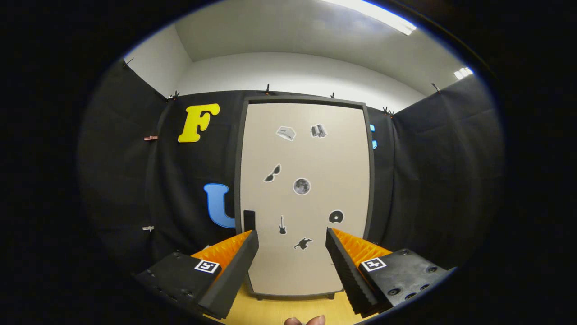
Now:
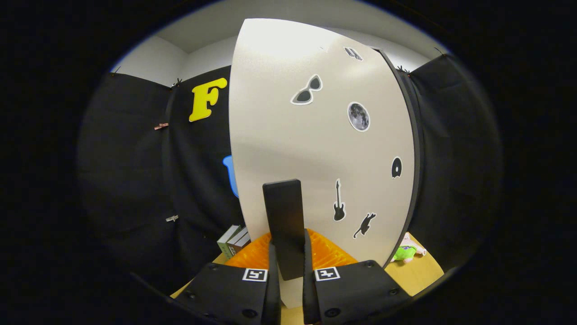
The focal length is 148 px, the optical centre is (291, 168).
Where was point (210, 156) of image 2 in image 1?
[191, 179]
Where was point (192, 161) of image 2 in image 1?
[174, 180]
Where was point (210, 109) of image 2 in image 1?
[199, 134]
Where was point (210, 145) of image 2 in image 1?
[193, 168]
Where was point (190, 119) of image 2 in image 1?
[179, 139]
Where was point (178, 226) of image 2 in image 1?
[153, 236]
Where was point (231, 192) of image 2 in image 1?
[207, 216]
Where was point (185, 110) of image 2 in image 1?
[176, 128]
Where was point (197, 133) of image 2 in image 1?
[181, 154]
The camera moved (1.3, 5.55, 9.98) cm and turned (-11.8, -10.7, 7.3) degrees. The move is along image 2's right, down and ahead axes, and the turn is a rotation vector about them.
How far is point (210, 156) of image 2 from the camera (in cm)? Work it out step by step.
Same point in image 1: (191, 179)
Lens distortion: too large to triangulate
Estimated depth: about 74.8 cm
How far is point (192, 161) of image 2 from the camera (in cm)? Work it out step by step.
Same point in image 1: (174, 180)
Lens distortion: too large to triangulate
Estimated depth: about 72.8 cm
